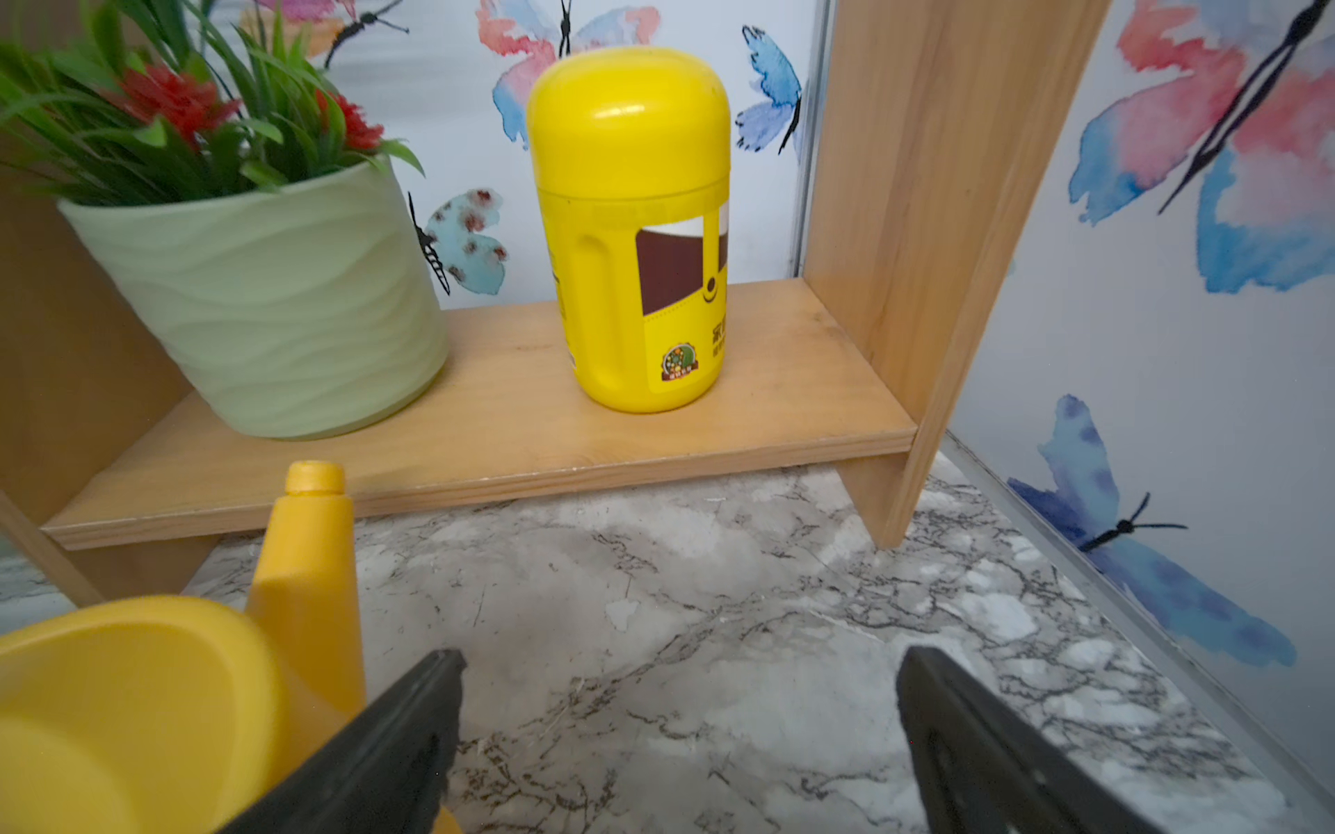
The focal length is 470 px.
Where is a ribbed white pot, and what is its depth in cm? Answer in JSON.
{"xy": [280, 288], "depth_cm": 15.8}
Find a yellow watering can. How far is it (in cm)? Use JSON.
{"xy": [169, 702], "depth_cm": 7.3}
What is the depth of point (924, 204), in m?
0.18
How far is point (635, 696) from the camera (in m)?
0.19
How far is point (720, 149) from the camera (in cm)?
16.4
